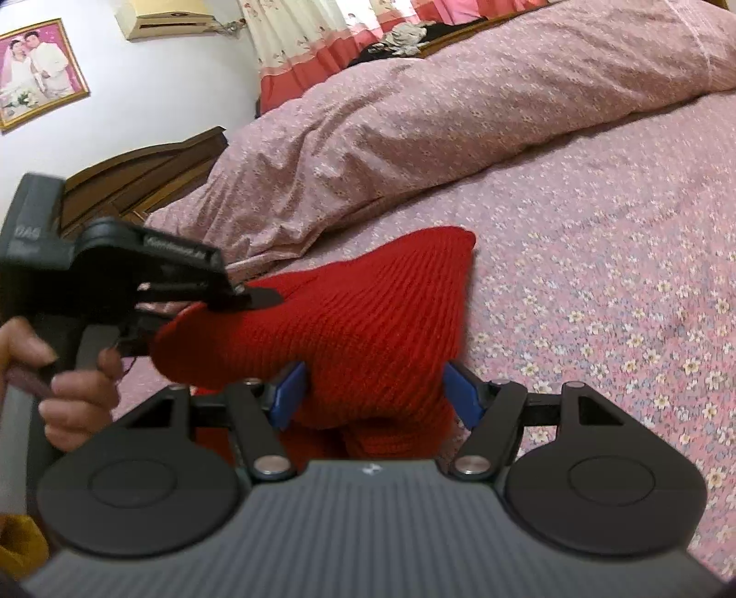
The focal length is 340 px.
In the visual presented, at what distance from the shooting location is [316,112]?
57.6 centimetres

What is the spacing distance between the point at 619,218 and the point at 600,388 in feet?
0.585

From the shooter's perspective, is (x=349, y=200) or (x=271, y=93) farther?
(x=271, y=93)

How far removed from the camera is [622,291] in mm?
196

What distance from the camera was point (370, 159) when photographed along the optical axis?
492mm

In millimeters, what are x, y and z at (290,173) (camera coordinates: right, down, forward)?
(-146, -194, 572)

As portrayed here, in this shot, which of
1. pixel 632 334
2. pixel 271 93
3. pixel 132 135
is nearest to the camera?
pixel 632 334

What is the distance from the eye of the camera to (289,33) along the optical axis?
2.053m

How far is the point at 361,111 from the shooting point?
51.6 centimetres

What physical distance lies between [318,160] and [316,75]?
2182 mm

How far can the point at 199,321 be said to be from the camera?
0.624 ft

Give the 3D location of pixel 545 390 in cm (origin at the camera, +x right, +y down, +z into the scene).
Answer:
(10.4, 6.5, 17.9)

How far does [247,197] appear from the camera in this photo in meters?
0.582

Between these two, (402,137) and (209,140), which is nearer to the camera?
(402,137)

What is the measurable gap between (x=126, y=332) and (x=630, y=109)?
2.114 feet

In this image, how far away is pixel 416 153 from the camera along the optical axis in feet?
1.565

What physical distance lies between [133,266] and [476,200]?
15.24 inches

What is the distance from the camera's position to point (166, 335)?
196mm

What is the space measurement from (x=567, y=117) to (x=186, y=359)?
0.525 m

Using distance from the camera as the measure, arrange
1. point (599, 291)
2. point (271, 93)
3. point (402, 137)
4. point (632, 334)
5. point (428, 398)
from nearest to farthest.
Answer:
1. point (428, 398)
2. point (632, 334)
3. point (599, 291)
4. point (402, 137)
5. point (271, 93)

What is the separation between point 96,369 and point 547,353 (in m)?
0.277

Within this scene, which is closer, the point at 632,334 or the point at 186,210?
the point at 632,334

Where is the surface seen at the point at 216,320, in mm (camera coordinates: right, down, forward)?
(-92, 22, 187)
